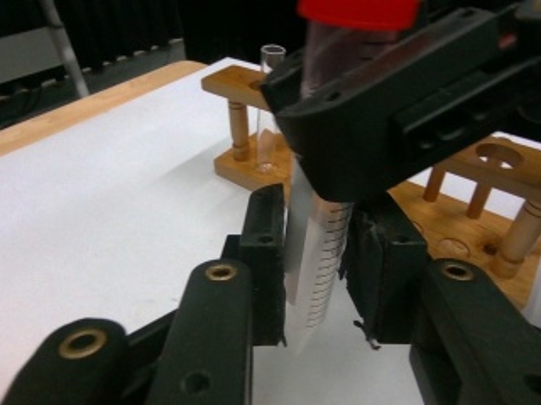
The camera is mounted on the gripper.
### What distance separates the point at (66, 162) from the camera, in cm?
Approximately 34.1cm.

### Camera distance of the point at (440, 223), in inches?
Approximately 9.8in.

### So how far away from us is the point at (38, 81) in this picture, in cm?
Approximately 192.1cm.

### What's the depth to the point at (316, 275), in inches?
Approximately 3.8in.

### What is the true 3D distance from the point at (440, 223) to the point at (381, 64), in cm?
Approximately 21.0cm.

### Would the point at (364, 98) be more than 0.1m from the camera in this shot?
No.

